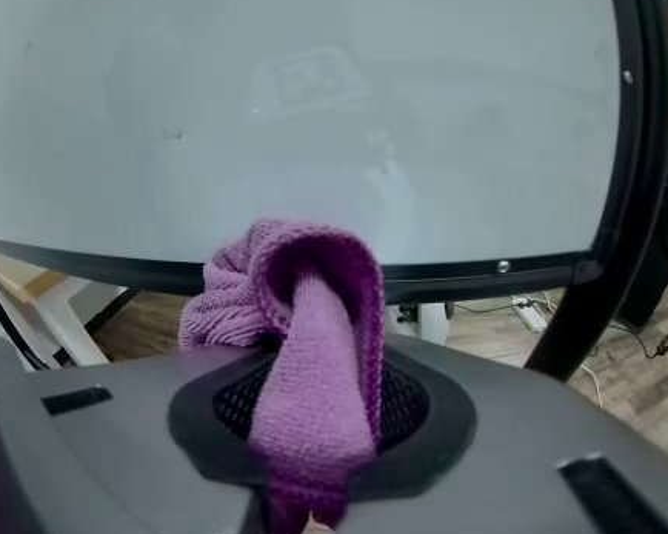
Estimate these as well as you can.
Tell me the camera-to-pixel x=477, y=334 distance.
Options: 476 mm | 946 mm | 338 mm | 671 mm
946 mm

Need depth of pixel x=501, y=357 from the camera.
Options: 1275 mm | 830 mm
830 mm

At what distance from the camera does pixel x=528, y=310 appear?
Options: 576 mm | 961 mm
961 mm

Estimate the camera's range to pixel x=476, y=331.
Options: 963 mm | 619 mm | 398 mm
963 mm

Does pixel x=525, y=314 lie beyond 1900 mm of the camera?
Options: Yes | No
No

